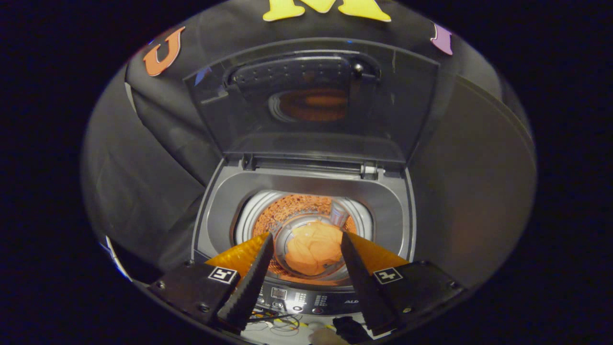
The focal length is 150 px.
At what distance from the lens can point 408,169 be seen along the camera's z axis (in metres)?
0.218

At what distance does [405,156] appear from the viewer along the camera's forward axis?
0.677 feet

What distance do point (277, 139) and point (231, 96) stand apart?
10.7 cm

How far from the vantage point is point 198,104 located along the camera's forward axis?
17.6 centimetres

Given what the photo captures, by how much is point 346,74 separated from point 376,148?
0.128 m

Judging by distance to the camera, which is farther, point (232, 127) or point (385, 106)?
point (232, 127)

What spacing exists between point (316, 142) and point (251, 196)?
17.7cm

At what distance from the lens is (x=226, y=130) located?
221 millimetres

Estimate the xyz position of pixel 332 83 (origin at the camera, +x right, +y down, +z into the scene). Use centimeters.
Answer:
(2.5, -11.9, 14.6)

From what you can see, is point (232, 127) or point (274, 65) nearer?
point (274, 65)

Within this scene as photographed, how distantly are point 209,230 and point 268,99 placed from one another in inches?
10.21

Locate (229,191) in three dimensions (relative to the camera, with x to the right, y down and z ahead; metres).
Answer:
(-0.154, 0.039, 0.260)

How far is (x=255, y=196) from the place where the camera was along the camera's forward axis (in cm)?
28.5

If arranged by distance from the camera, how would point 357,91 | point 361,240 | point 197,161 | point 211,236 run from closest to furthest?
point 361,240 < point 357,91 < point 211,236 < point 197,161

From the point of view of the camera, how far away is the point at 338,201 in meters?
0.263

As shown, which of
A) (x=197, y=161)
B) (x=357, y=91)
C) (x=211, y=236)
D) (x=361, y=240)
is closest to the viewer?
(x=361, y=240)

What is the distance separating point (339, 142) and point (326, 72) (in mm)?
116

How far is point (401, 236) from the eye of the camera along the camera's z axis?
0.173 meters

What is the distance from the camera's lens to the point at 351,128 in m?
0.195

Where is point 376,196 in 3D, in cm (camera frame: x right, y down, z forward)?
(10.5, 4.1, 23.1)

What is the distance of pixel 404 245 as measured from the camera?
165 mm

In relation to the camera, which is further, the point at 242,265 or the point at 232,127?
the point at 232,127

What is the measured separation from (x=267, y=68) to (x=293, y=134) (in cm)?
11.7
